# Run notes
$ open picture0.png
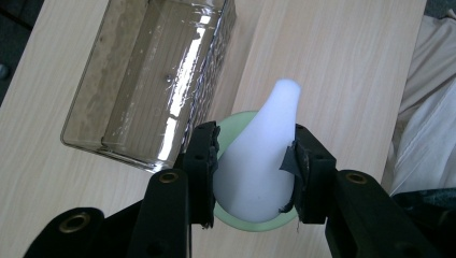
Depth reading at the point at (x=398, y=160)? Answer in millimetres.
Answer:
The camera sees the point at (x=398, y=160) at a depth of 317 mm.
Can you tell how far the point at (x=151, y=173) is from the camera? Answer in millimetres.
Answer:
In this image, the depth of the point at (x=151, y=173) is roughly 349 mm.
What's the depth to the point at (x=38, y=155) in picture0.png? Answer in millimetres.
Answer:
The camera sees the point at (x=38, y=155) in picture0.png at a depth of 373 mm.
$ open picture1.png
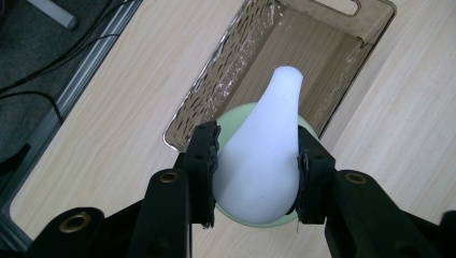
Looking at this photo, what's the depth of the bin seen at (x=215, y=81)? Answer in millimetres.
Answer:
The bin seen at (x=215, y=81) is at a depth of 326 mm.
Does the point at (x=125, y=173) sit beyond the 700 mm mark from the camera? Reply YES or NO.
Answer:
NO
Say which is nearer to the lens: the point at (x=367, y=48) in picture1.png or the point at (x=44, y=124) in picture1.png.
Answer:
Depth-wise, of the point at (x=367, y=48) in picture1.png and the point at (x=44, y=124) in picture1.png, the nearer is the point at (x=367, y=48) in picture1.png.
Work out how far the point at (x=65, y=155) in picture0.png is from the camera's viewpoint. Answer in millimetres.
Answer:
The camera's distance to the point at (x=65, y=155) in picture0.png comes out to 368 mm.
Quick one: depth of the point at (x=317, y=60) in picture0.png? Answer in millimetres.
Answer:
The point at (x=317, y=60) in picture0.png lies at roughly 339 mm from the camera.
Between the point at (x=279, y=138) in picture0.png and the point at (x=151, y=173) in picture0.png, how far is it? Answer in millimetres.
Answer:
The point at (x=151, y=173) in picture0.png and the point at (x=279, y=138) in picture0.png are 296 mm apart.
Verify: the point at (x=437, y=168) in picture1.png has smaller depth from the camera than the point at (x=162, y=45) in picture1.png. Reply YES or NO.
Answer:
YES
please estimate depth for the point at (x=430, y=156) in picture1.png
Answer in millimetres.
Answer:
Along the camera's viewing axis, the point at (x=430, y=156) in picture1.png is 295 mm out.
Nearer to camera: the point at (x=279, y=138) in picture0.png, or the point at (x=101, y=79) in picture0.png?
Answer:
Looking at the point at (x=279, y=138) in picture0.png and the point at (x=101, y=79) in picture0.png, what sits nearer the lens is the point at (x=279, y=138) in picture0.png.
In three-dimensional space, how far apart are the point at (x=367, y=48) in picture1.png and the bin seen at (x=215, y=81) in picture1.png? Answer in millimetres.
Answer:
distance from the point at (x=367, y=48) in picture1.png to the bin seen at (x=215, y=81) in picture1.png is roughly 192 mm
